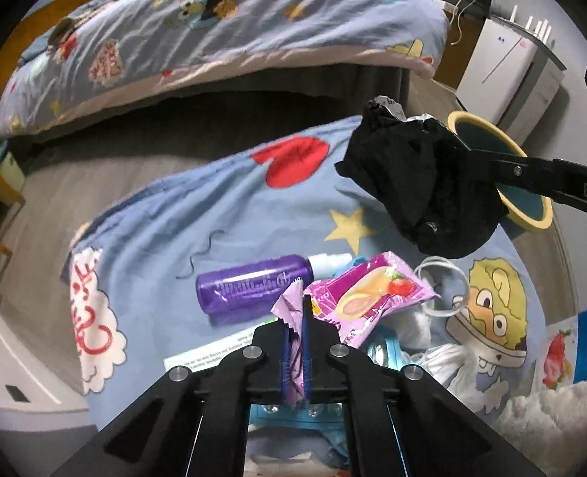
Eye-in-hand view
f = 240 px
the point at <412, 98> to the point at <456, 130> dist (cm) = 74
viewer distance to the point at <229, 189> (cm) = 23
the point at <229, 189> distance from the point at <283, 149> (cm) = 8
